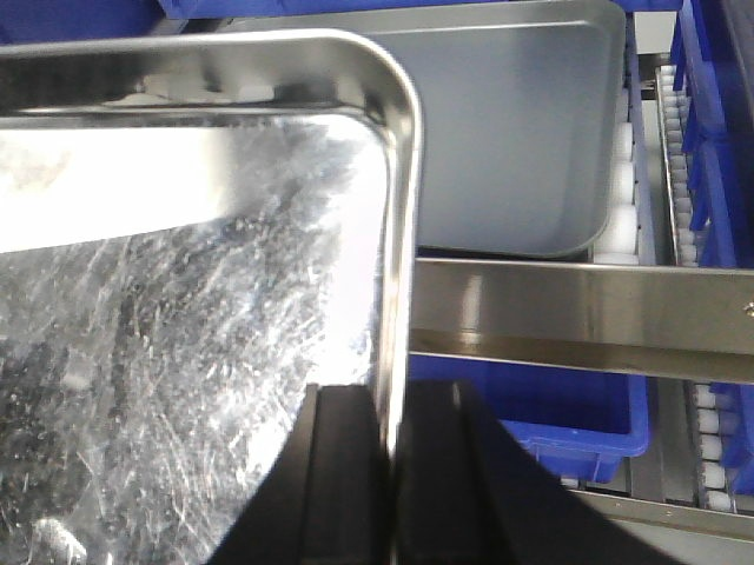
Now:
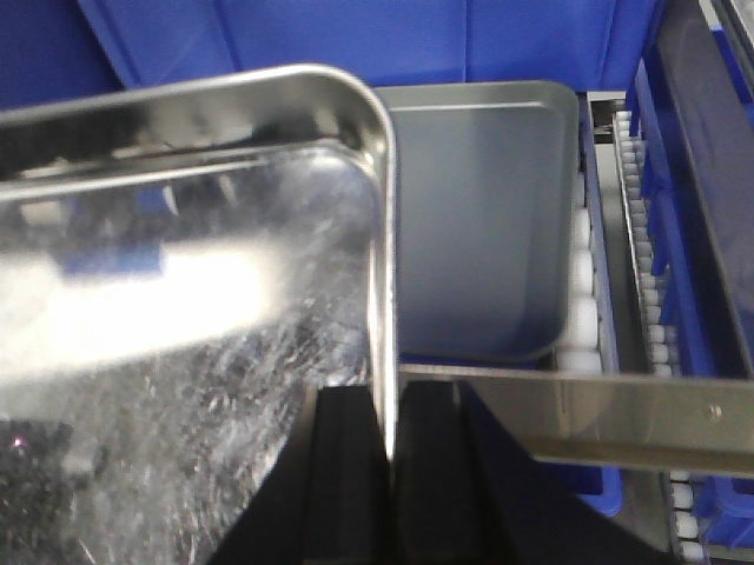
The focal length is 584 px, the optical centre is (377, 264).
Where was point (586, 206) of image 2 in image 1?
[629, 121]
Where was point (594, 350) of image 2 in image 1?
[632, 254]
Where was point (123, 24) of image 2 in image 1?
out of view
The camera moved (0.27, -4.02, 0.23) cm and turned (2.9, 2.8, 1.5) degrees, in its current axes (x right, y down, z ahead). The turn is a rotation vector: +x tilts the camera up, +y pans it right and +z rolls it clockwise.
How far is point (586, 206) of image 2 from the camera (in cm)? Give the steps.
Match in image 1: (629, 121)
Lens distortion: small
Without the rotation = (629, 121) rotated by (-2.9, -2.8, -1.5) degrees = (590, 148)
Shift in y = 148 - 206 = -58 px
Pixels from centre = 148 - 264 = -116 px
Depth = (focal length × move down - pixels from centre × move ahead) / shift = (584 × (-4.02) - (-116) × 0.23) / (-58) = (-2347.68 - (-26.68)) / (-58) = -2321 / (-58) = 40.0 cm
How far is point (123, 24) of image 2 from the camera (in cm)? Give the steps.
Match in image 1: out of view, so can't triangulate
Estimated depth ≈ 47.5 cm
